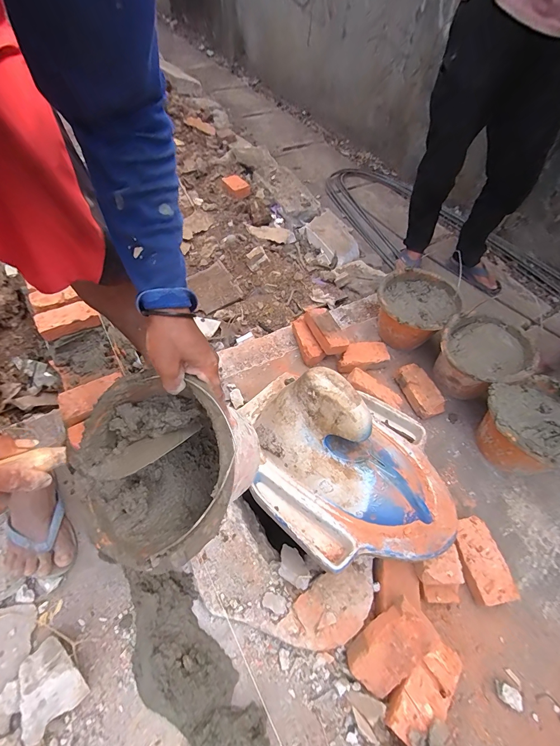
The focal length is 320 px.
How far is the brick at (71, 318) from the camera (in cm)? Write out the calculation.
Edge pixels: (37, 330), (96, 311)
Real size ≈ 17.9 cm
Apparent size = √((96 - 37)² + (330 - 311)²) = 62 px
Depth = focal length · real size / apparent size = 320 · 17.9 / 62 = 92.4 cm
